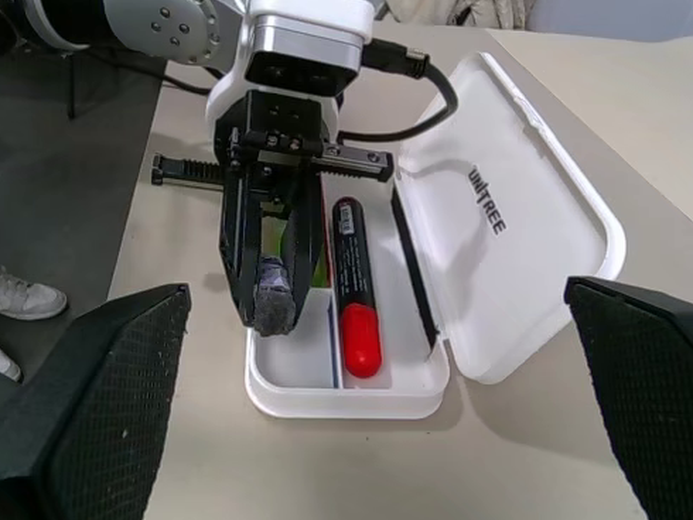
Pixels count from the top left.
**How wide is the red marker at (x=361, y=337), for grasping purposes? Roughly is fine.**
approx. 2 cm

**Camera-to-red marker at (x=361, y=337) range? Roughly is fine.**
approx. 25 cm

